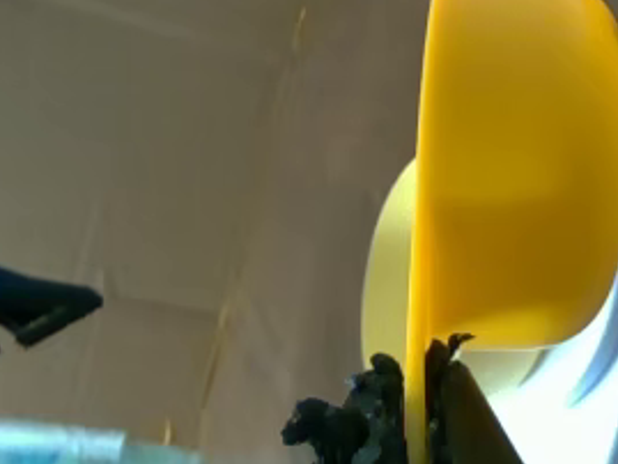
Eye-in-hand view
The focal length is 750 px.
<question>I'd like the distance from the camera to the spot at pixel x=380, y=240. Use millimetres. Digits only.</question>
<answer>388</answer>
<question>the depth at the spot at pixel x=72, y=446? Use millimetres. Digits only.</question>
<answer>1143</answer>
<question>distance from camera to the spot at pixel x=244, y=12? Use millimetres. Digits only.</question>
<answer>1059</answer>
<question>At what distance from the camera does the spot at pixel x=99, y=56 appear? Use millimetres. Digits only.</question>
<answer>1030</answer>
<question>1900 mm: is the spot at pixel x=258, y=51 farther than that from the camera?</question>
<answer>nope</answer>
